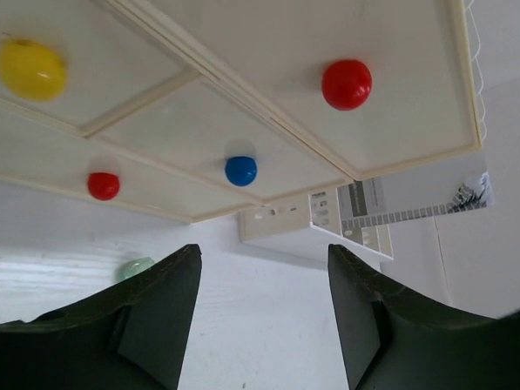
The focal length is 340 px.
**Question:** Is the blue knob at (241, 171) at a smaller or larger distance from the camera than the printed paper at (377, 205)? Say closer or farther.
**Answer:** closer

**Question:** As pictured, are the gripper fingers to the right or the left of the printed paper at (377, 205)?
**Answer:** left

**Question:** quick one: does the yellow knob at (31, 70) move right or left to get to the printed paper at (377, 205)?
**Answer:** right

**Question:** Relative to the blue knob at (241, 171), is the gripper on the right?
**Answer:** yep

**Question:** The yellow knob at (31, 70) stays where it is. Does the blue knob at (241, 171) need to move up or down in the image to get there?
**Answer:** up

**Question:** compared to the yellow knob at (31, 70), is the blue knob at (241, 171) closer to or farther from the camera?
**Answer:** farther

